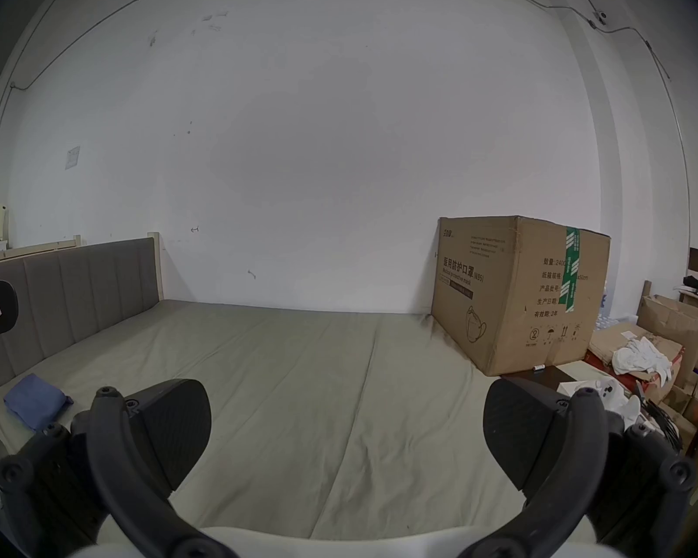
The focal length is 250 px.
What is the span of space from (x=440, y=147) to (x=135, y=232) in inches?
70.60

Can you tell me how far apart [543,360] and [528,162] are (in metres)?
1.102

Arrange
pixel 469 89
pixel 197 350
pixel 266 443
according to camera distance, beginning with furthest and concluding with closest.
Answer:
1. pixel 469 89
2. pixel 197 350
3. pixel 266 443

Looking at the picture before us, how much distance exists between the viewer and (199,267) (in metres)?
1.172

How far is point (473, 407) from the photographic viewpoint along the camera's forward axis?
1.742ft

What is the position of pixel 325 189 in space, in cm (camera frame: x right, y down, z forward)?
(-11.2, -41.9, 111.0)

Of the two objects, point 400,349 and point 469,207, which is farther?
point 469,207

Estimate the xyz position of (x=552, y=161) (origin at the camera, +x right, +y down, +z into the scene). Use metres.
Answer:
(1.275, -0.705, 1.076)

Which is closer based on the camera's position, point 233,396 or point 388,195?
point 233,396

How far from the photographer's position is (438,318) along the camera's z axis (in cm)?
115.1

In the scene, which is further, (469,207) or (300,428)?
(469,207)

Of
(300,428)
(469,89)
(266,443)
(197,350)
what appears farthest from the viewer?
(469,89)

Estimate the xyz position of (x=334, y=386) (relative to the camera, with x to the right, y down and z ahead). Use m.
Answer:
(-0.038, 0.289, 0.623)

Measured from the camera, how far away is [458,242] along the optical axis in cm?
96.0

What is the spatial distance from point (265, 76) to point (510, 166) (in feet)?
4.636

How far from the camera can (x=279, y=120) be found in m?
1.022

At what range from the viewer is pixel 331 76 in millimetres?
974

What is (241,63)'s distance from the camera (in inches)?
36.44

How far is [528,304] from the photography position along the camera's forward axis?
618 mm

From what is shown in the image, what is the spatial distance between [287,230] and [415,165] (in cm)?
69.6

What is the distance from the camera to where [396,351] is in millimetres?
841

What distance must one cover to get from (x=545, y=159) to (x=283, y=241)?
5.267 feet

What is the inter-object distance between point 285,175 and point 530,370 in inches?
51.24
